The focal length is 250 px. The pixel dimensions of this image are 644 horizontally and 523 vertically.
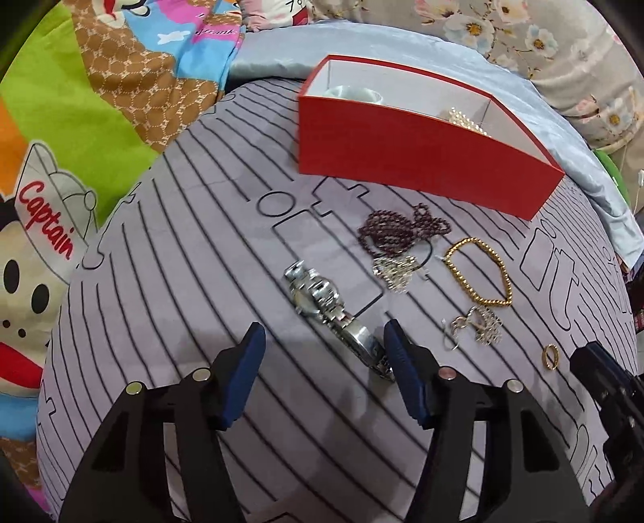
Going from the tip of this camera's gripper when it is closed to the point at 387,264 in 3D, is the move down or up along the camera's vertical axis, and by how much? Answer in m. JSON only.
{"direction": "up", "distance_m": 0.033}

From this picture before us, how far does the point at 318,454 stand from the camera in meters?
0.092

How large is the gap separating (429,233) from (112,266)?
0.221m

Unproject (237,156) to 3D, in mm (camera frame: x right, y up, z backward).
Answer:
(-73, 91, -193)

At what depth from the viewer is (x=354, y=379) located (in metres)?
0.113

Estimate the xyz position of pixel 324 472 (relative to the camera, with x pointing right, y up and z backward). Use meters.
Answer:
(0.001, -0.101, -0.086)

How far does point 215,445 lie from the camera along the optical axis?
1.85 inches

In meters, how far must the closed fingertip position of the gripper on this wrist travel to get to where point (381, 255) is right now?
0.056

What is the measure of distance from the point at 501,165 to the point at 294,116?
0.690 ft

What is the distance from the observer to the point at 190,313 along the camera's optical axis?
12.3 centimetres

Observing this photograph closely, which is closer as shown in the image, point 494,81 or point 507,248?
point 507,248

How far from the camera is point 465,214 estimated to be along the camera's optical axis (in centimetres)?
17.3

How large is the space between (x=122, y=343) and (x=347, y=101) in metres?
0.201

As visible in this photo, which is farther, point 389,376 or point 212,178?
point 212,178

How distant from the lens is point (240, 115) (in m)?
0.240

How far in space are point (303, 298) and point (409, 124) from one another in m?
0.125

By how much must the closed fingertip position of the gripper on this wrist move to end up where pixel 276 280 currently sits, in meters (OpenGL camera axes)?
(-0.025, 0.024, -0.006)

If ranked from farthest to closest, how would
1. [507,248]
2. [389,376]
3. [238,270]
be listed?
[507,248], [238,270], [389,376]

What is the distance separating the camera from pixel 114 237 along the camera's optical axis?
0.142 meters

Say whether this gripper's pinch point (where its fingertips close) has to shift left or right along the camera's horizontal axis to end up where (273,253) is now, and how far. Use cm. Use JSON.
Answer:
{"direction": "left", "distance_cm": 2.9}

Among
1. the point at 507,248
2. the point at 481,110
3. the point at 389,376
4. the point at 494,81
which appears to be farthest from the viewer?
the point at 494,81

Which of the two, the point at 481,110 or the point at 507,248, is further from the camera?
the point at 481,110

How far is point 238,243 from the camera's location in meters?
0.147

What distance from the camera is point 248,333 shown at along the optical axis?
0.102 metres

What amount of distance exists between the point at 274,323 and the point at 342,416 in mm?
60

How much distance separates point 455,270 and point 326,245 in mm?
85

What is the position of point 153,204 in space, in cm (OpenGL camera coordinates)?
(-13.3, 4.5, -16.0)
